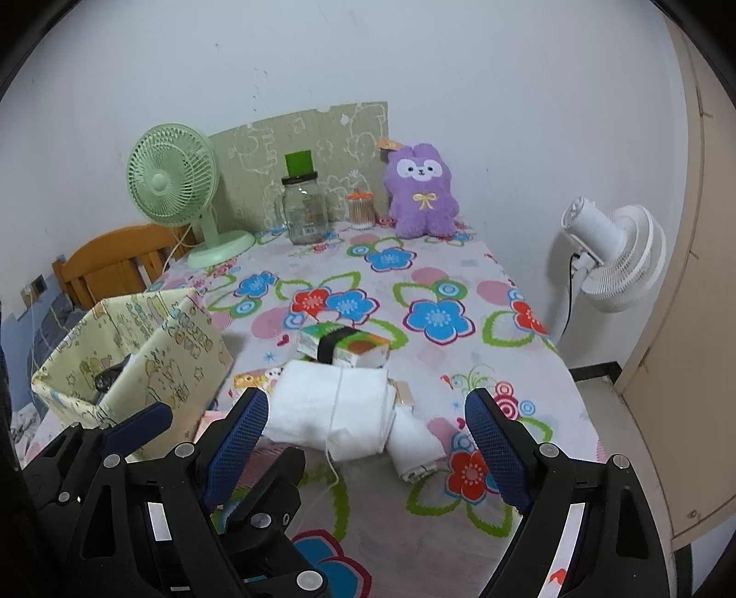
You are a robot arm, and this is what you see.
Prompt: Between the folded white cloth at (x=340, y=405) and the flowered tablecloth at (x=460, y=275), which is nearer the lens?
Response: folded white cloth

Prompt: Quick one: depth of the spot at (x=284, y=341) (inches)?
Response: 12.3

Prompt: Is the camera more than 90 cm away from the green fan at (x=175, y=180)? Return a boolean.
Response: False

